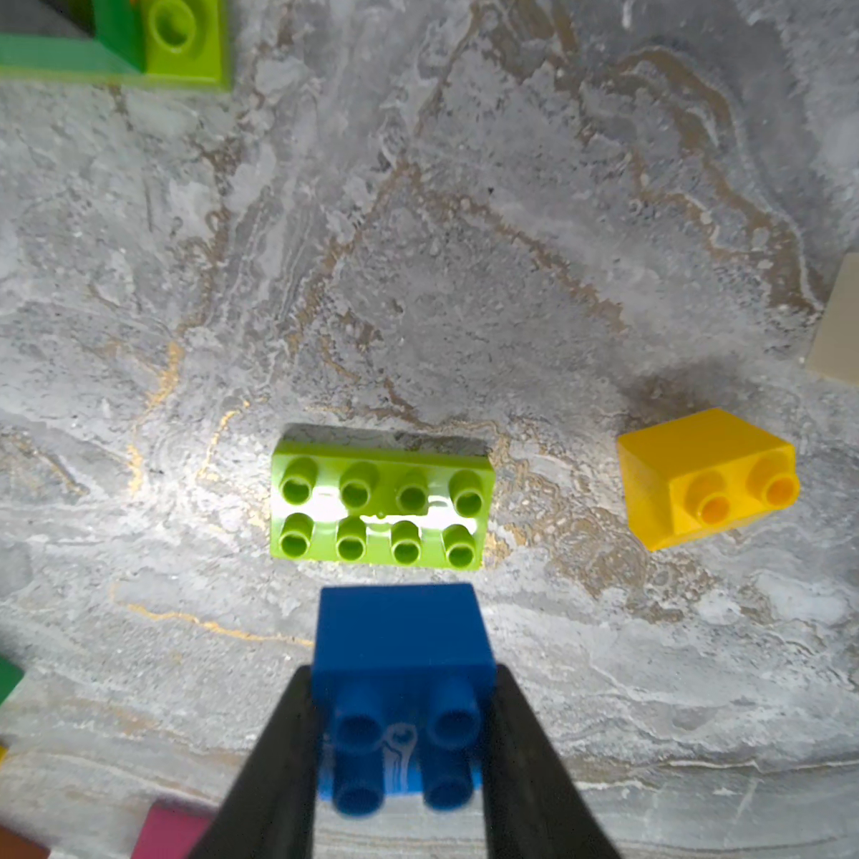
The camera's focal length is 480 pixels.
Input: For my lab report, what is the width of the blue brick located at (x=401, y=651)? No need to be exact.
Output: Approx. 3 centimetres
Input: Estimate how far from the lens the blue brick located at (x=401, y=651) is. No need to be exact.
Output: Approx. 8 centimetres
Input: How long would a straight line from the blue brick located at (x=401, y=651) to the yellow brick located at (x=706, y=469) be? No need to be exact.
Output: Approx. 9 centimetres
